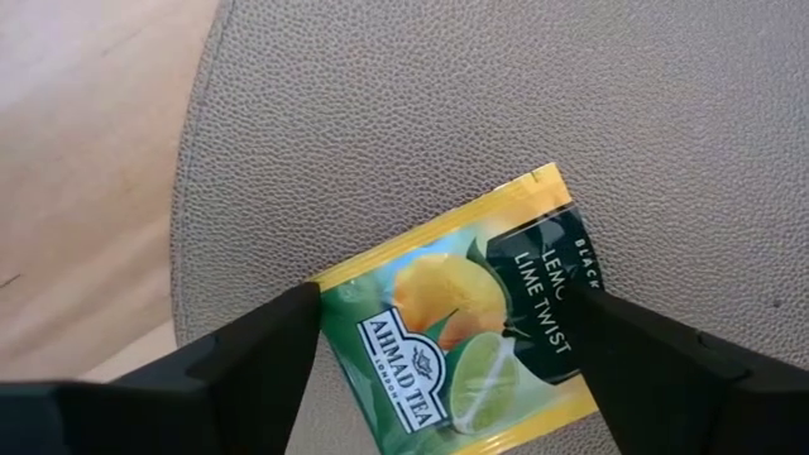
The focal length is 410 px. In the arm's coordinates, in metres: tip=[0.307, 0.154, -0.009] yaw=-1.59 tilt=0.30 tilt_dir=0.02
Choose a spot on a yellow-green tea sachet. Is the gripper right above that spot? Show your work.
Yellow-green tea sachet: at (443, 330)
Where the gripper would land: (445, 302)
Gap right in the image: about -0.001 m
Gap up in the image: about -0.006 m
Image right, in the arm's axes = (cos(yaw), sin(yaw)) = (cos(-1.59), sin(-1.59)) = (-0.019, -1.000)
Image up, in the arm's axes = (-sin(yaw), cos(yaw)) = (1.000, -0.019)
Move = gap right * image right + gap up * image up = -0.001 * (-0.019, -1.000) + (-0.006) * (1.000, -0.019) = (-0.006, 0.001) m
Target = tip + move = (0.307, 0.154) + (-0.006, 0.001) = (0.301, 0.155) m
Length of the move = sqrt((-0.006)^2 + 0.001^2) = 0.006 m
Lined up (within 0.02 m)? 0.006 < 0.02, so yes
